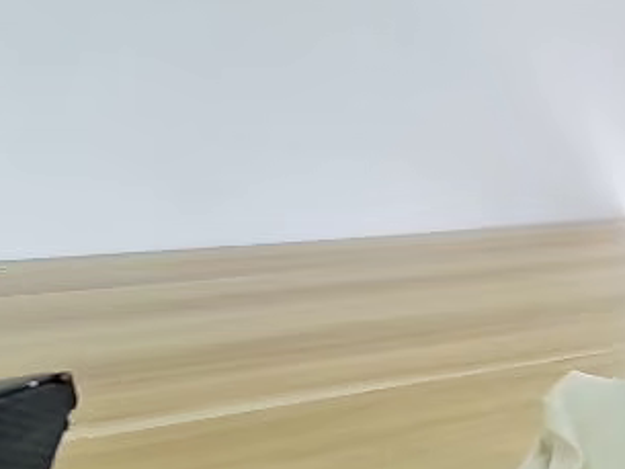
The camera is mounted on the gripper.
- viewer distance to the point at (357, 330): 45cm
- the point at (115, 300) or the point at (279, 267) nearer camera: the point at (115, 300)
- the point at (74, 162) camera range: 61cm
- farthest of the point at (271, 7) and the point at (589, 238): the point at (589, 238)
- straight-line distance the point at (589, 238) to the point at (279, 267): 39cm
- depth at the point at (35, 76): 59cm
